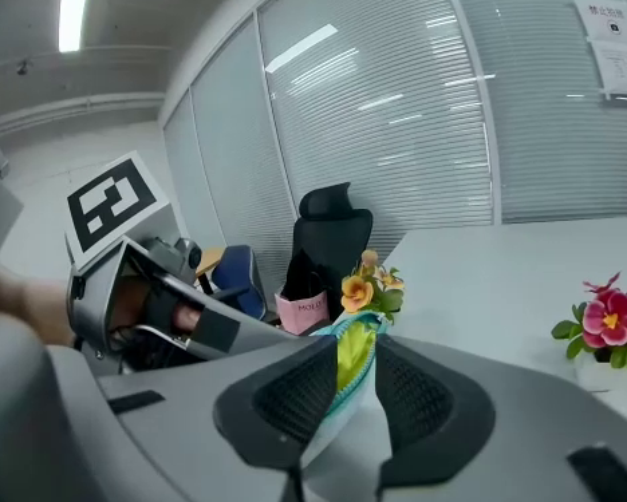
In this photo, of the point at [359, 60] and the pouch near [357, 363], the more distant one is the point at [359, 60].
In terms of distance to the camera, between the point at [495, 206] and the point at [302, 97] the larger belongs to the point at [302, 97].
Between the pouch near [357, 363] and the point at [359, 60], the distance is one hundred eleven centimetres.
